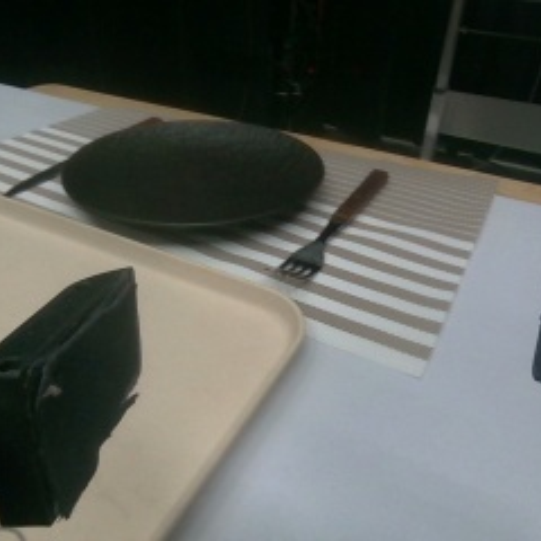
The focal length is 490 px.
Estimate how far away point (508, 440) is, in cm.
21.9
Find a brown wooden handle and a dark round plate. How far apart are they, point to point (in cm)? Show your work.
Brown wooden handle: pixel (377, 179), depth: about 42.5 cm
Dark round plate: pixel (188, 174), depth: about 41.7 cm
Difference in the image plane: about 16.2 cm
Depth difference = 42.5 - 41.7 = 0.8 cm
Straight-line distance = sqrt(difference in the image plane^2 + depth difference^2) = sqrt(16.2^2 + 0.8^2) = 16.2 cm
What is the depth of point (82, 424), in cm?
7.2
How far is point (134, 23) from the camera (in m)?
1.486
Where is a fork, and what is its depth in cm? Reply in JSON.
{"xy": [303, 264], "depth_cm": 32.4}
